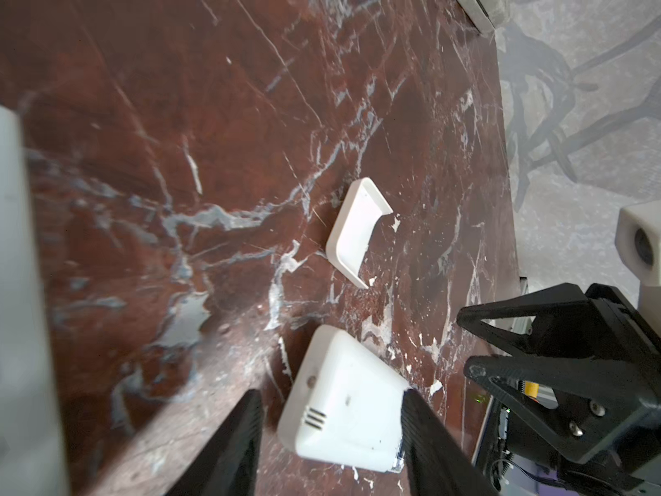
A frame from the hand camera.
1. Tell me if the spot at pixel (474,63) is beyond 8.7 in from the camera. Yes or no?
Yes.
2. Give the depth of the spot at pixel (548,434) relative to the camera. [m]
Maybe 0.167 m.
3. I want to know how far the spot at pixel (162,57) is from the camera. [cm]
Looks like 9.9 cm.
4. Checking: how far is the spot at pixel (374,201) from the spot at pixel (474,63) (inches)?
Around 12.2 in.
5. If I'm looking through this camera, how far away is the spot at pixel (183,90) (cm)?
That's 10.4 cm.
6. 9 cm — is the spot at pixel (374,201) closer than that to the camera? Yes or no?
No.
